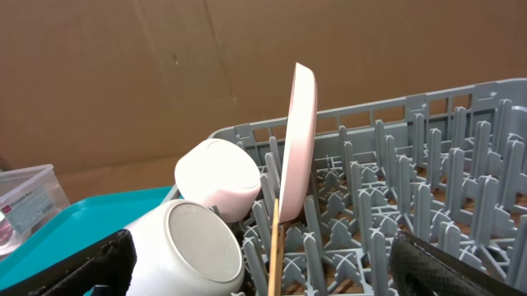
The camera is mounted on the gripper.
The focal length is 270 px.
end effector to the plate at (300, 141) axial (inches): 6
